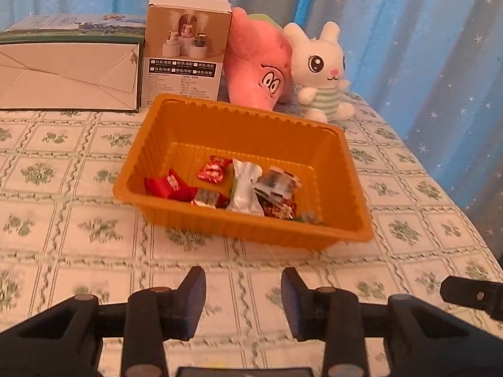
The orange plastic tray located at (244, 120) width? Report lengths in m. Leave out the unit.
0.276
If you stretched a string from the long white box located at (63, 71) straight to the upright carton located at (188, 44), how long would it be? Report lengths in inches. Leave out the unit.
8.2
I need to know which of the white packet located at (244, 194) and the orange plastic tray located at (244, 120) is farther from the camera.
orange plastic tray
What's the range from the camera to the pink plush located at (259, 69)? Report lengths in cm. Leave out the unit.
57.4
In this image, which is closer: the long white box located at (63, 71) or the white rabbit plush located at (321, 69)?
long white box
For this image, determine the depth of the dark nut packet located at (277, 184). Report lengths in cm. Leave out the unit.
41.5
